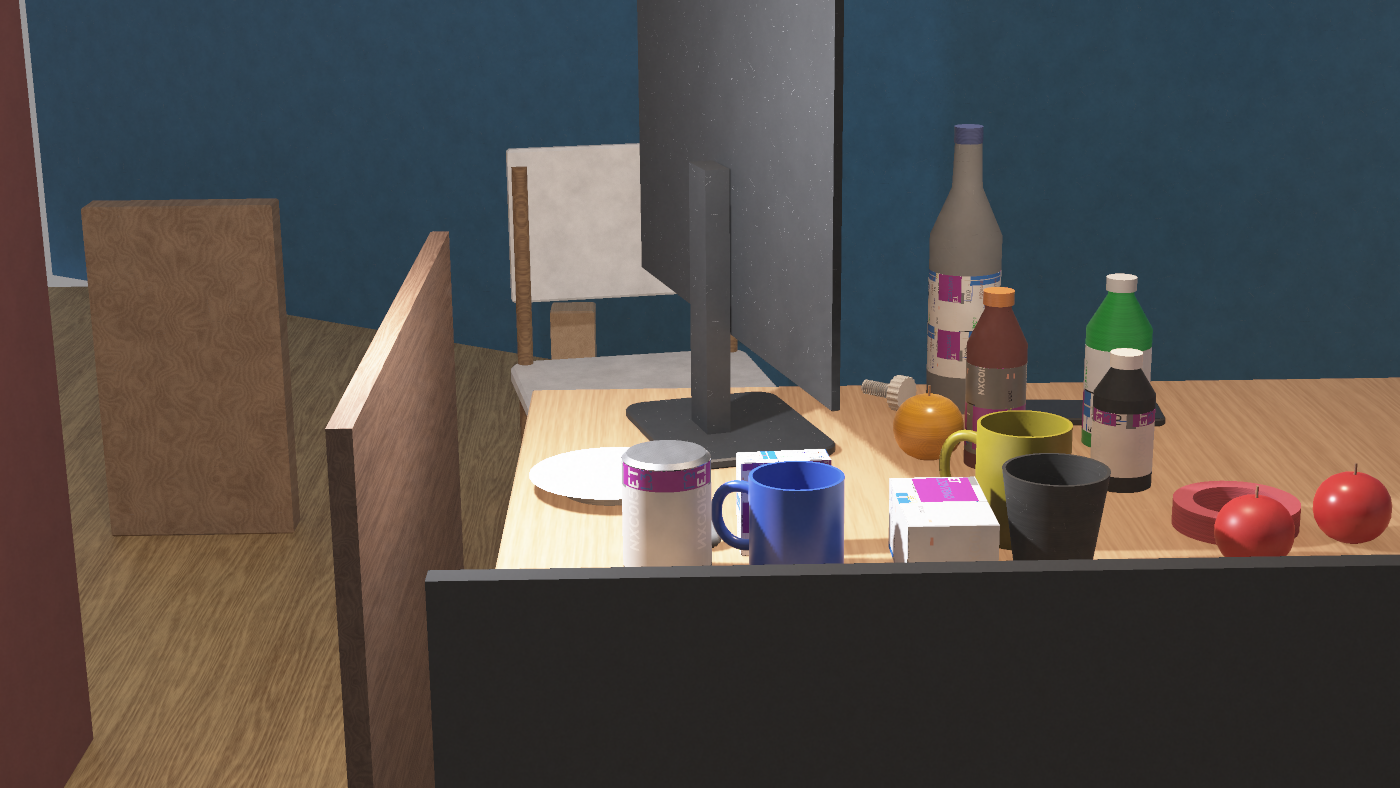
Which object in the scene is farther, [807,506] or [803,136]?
[803,136]

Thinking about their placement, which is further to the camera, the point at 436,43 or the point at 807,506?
the point at 436,43

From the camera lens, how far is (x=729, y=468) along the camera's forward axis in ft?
6.451

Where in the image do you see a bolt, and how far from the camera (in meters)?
[892, 391], 2.130 meters

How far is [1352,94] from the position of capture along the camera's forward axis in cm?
411.6

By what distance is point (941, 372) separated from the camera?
6.996 feet

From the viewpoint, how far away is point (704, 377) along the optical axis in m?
2.032

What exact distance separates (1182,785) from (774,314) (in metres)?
0.685

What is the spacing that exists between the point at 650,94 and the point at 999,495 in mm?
719

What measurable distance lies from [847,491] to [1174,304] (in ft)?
8.894

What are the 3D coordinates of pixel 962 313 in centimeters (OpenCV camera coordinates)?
(27.5, -8.4, 210.5)

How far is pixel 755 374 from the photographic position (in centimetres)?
356.5

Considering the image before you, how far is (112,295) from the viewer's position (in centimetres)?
399.2

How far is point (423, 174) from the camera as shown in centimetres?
554.7

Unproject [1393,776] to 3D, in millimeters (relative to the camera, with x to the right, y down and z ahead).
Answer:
(464, 256, 1347)

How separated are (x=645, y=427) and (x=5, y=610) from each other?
47.04 inches

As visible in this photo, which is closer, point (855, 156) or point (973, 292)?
point (973, 292)

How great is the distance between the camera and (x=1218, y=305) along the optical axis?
4.380 metres
